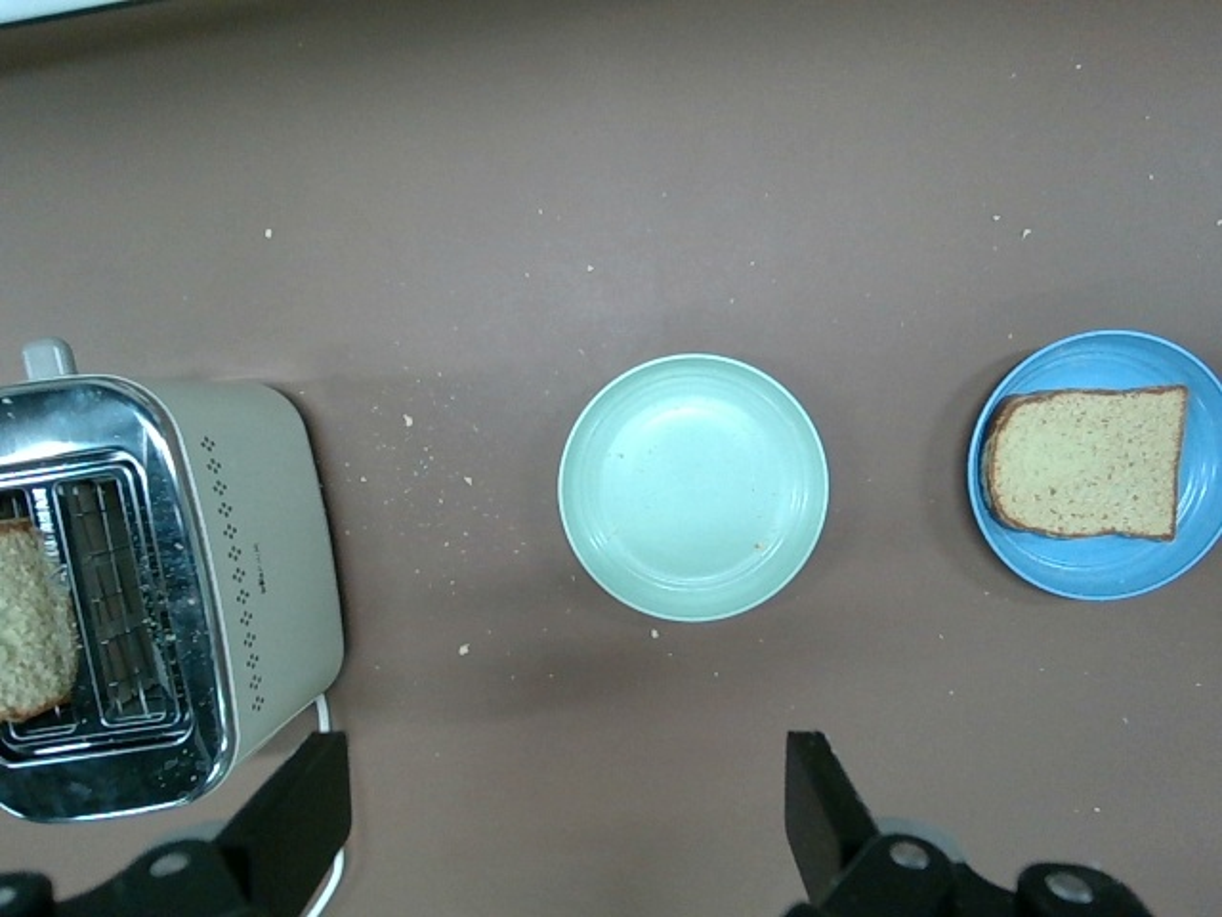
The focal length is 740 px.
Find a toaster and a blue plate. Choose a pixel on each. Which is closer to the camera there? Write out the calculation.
Toaster: pixel (172, 497), depth ≈ 39.9 cm
Blue plate: pixel (1100, 568), depth ≈ 55.5 cm
Comparison: 39.9 < 55.5
Answer: toaster
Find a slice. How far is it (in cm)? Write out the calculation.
Pixel: (1079, 459)
Edge pixels: (984, 459), (1178, 463)
Span in the image = √((1178 − 984)² + (463 − 459)²) = 194 px
Physical span ≈ 13.8 cm
Depth = focal length × physical span ÷ span in the image = 740 × 13.8 ÷ 194 = 52.6 cm
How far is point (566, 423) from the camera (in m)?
0.57
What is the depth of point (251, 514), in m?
0.46
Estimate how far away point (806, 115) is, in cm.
54.6
